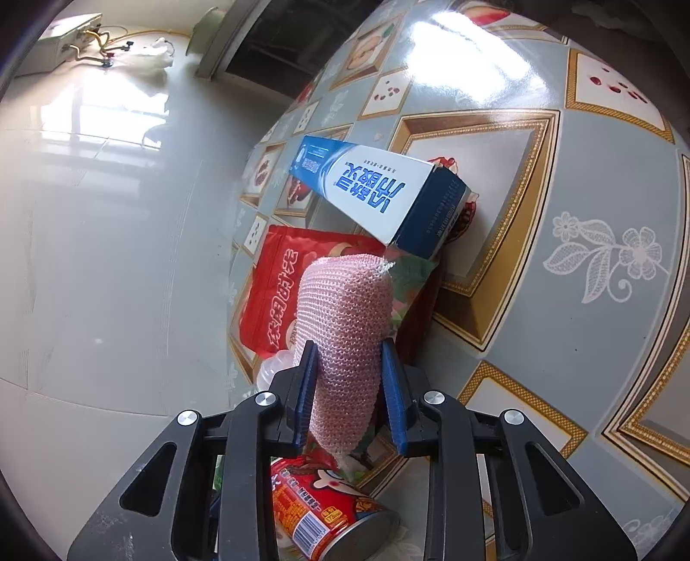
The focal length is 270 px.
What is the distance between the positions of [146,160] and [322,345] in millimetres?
654

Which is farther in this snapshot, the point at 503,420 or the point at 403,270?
the point at 403,270

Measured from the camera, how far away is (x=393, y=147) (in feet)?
0.616

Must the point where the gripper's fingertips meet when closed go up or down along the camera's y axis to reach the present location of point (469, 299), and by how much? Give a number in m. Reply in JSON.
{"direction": "up", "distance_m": 0.029}

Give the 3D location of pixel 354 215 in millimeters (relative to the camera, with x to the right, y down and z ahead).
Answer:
(1, -37, 141)

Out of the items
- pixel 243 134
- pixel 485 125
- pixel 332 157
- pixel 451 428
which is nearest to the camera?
pixel 451 428

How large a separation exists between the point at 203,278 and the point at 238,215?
14.2 centimetres

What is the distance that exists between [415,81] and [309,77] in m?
1.316

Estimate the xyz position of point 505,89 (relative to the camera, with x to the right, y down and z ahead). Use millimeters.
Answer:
(94, -119, 110)

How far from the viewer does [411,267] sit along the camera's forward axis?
0.469ft

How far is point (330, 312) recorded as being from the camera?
118 mm

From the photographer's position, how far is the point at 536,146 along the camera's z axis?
0.098 metres

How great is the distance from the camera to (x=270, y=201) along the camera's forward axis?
0.385 meters

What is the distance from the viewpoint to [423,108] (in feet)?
0.545

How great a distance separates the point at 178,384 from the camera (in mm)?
347

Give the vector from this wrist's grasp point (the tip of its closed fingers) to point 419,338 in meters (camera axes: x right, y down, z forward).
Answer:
(0.036, -0.006, 0.016)

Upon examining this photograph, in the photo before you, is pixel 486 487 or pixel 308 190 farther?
pixel 308 190

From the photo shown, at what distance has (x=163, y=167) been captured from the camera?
462 millimetres

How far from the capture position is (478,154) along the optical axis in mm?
128

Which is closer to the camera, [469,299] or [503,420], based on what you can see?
[503,420]

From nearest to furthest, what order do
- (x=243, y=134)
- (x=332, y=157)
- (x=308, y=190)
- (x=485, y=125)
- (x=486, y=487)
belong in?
(x=486, y=487)
(x=485, y=125)
(x=332, y=157)
(x=308, y=190)
(x=243, y=134)

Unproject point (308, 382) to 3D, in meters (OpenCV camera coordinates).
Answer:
(-0.016, 0.036, 0.091)

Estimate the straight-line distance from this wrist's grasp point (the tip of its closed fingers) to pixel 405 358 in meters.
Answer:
0.032

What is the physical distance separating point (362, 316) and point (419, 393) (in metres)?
0.042

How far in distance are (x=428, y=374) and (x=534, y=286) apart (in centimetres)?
7.3

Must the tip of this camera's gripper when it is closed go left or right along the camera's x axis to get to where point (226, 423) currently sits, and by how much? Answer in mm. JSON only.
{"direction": "left", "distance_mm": 42}

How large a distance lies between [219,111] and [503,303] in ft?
3.035
